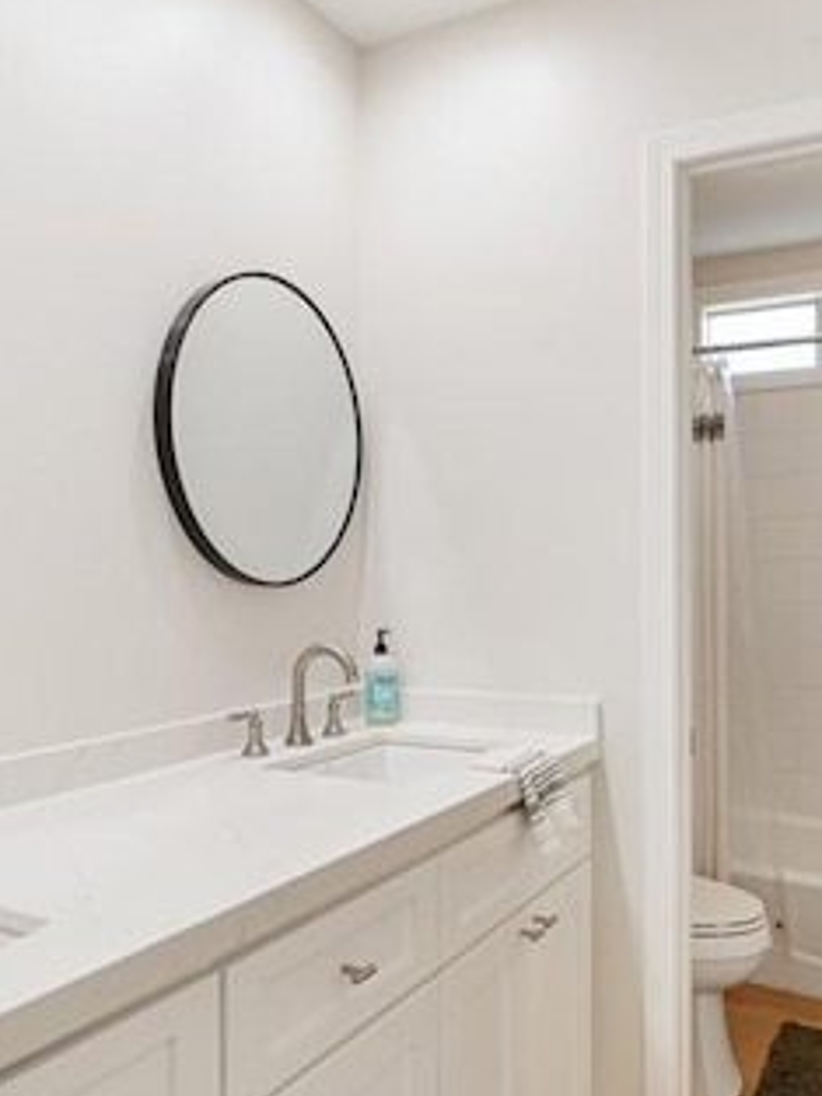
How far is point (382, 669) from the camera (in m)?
2.258
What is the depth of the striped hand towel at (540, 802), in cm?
180.6
